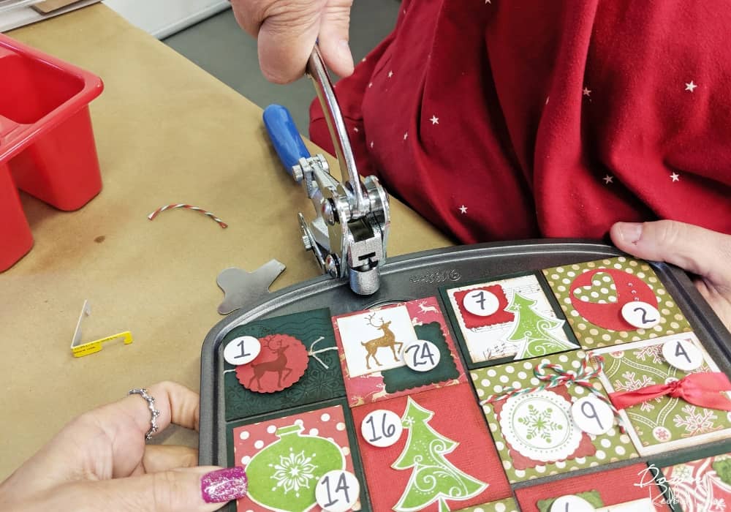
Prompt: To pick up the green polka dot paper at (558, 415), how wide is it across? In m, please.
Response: 0.060 m

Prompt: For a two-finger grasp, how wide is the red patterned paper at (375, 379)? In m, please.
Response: 0.052 m

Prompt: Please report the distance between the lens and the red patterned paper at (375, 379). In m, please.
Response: 0.379 m

